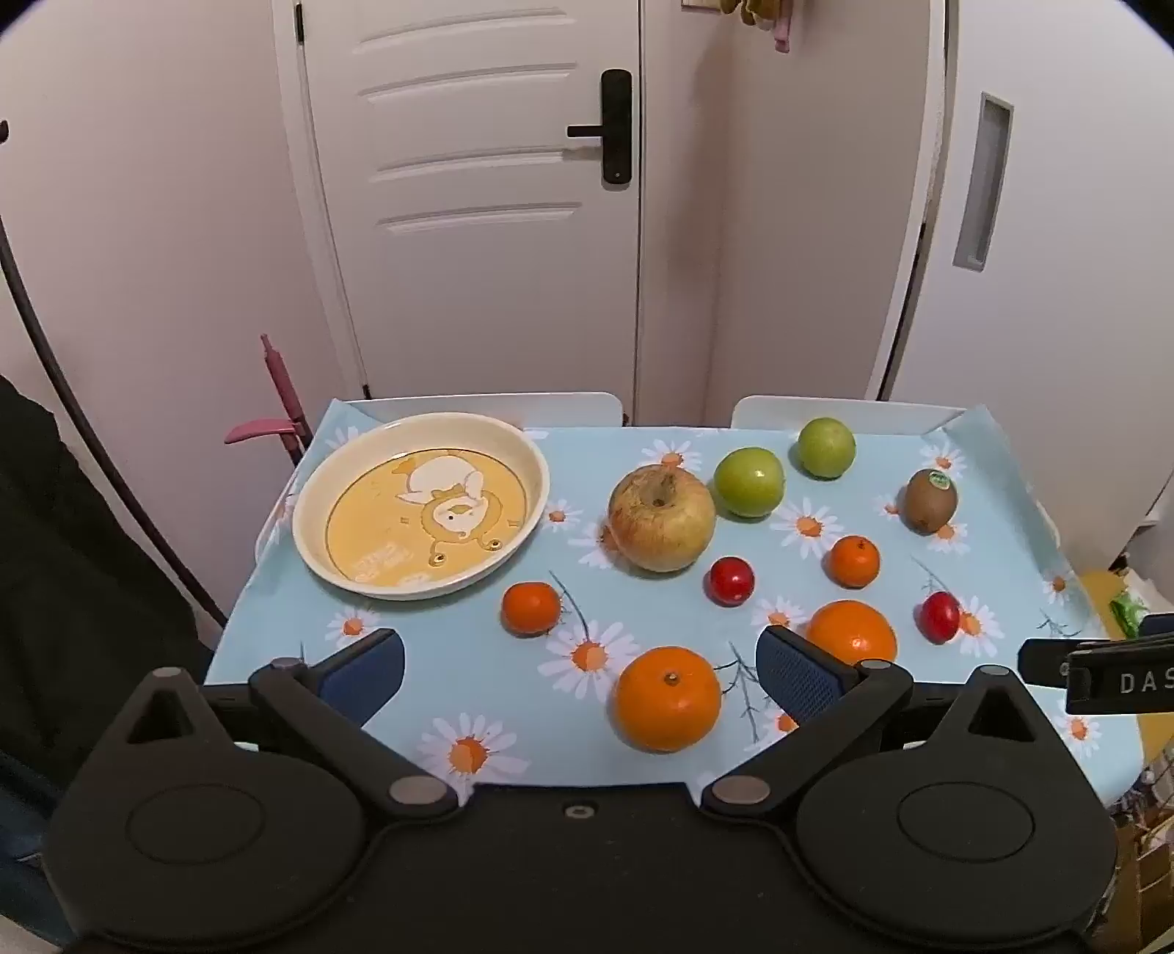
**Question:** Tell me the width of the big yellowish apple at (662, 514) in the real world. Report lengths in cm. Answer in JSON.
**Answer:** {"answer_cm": 7.2}

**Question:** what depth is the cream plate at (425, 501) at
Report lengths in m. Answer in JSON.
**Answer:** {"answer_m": 0.435}

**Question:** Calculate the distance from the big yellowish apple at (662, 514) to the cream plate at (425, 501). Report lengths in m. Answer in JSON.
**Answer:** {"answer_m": 0.198}

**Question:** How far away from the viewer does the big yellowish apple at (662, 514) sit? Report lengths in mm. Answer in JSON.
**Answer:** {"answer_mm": 348}

